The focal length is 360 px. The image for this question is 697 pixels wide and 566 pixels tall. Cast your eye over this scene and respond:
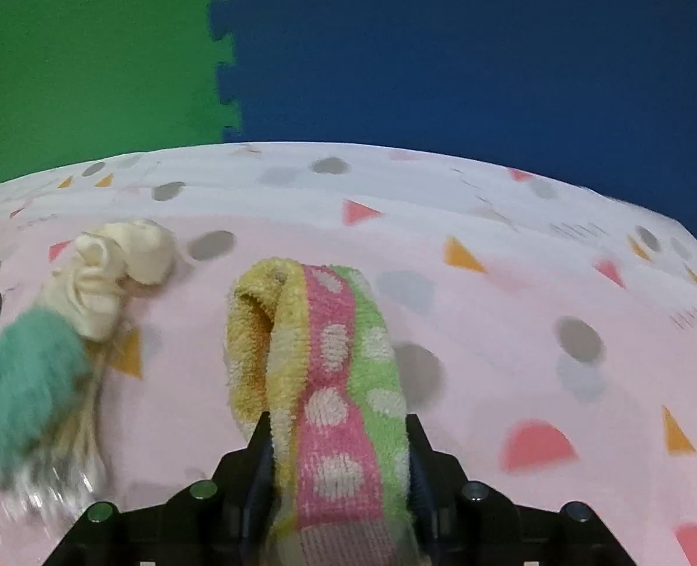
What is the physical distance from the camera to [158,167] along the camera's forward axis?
0.308 meters

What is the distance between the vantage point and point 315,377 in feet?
0.329

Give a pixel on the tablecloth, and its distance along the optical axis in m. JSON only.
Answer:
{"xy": [548, 297], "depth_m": 0.187}

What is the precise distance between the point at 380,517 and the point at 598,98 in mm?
376

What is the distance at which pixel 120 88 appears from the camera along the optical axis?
0.308m

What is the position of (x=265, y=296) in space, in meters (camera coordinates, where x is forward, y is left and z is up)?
(0.115, 0.027, -0.004)

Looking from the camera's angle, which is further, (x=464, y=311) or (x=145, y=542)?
(x=464, y=311)

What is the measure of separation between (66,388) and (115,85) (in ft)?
1.238

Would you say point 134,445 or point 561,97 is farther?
point 561,97

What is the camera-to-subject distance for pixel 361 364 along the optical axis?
0.108 metres

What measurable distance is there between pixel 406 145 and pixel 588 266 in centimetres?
19.7

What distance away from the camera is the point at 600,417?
128 mm

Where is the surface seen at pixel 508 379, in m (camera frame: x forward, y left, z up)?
(0.146, -0.072, -0.042)

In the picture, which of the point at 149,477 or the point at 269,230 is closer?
the point at 149,477

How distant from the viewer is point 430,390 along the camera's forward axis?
5.58 inches

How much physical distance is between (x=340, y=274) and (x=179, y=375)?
0.283 feet

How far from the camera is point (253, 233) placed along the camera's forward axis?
222mm

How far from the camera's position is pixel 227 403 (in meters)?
0.135
